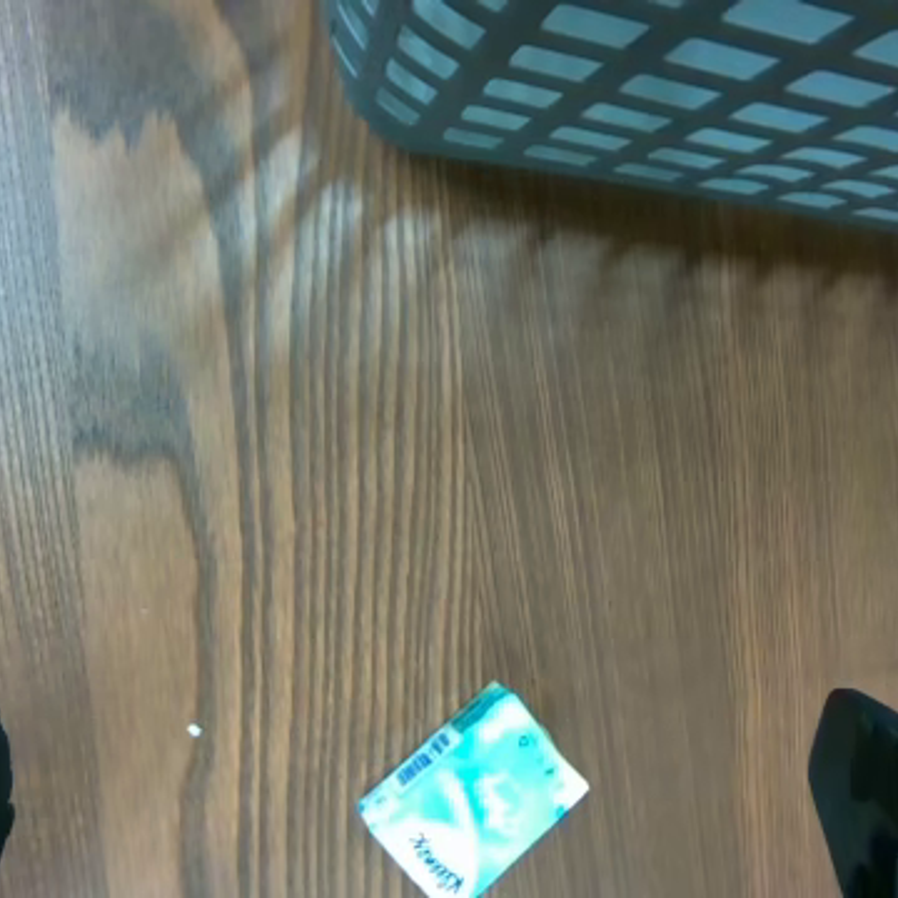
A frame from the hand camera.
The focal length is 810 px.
TCP to the little green-and-white packet, side/vertical/depth components? Answer: right by 2.4cm, then down by 17.9cm, then forward by 14.8cm
Tell me how much farther the gripper must advance to line up with the grey basket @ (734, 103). Answer: 17.3cm
In the wrist cam, what up/down offset separates the end effector's pointing axis from the grey basket? Answer: up by 6.1cm
Is the grey basket left or right of the gripper, and by how much? Answer: right by 9.0cm
